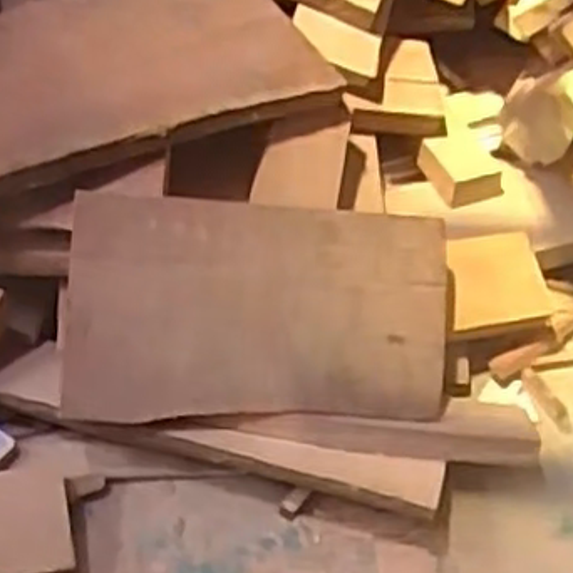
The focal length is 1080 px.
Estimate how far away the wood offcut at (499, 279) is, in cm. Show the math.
Edges: (451, 293), (551, 294)
Actual span ≈ 12.3 cm
Span in the image = √((551 − 451)² + (294 − 293)²) = 100 px
Distance from the camera = focal length × actual span / span in the image = 1080 × 12.3 / 100 = 132.8 cm
